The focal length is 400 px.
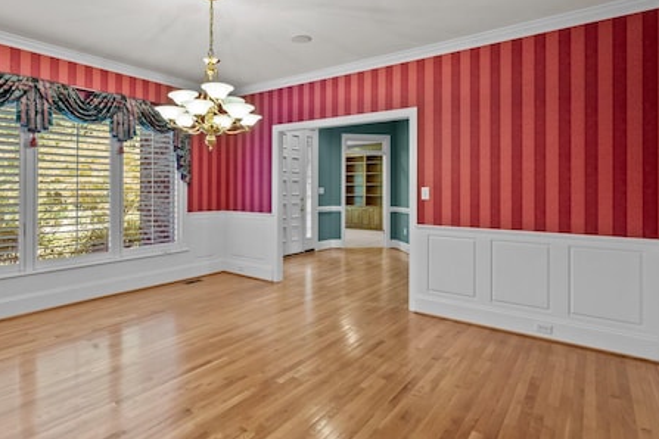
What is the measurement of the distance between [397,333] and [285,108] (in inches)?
138

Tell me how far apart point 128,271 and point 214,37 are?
3185 millimetres

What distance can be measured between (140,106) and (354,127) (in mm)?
5325

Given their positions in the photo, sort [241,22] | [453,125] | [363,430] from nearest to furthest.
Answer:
[363,430] → [241,22] → [453,125]

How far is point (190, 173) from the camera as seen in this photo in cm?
582

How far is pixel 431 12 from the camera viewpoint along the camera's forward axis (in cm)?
356

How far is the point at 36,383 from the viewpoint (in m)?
2.67

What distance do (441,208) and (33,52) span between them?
4.86 metres

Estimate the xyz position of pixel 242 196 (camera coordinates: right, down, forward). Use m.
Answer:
(-1.43, -0.39, 6.27)

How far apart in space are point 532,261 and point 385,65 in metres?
2.70

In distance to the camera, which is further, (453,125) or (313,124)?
(313,124)

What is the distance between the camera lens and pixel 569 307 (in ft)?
12.7

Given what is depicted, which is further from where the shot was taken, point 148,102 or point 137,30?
point 148,102

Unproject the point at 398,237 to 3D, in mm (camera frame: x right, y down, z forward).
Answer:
(1504, 378, 9165)

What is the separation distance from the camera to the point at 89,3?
10.2 feet

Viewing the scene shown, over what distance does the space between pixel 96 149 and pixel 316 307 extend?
330 cm

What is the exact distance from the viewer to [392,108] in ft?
15.6

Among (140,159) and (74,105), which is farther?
(140,159)

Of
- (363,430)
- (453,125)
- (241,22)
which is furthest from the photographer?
(453,125)

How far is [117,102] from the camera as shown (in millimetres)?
4655

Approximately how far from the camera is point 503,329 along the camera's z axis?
4.17 metres

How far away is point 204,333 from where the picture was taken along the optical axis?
373cm

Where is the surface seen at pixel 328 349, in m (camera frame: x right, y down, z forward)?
(-0.04, 1.10, 3.50)
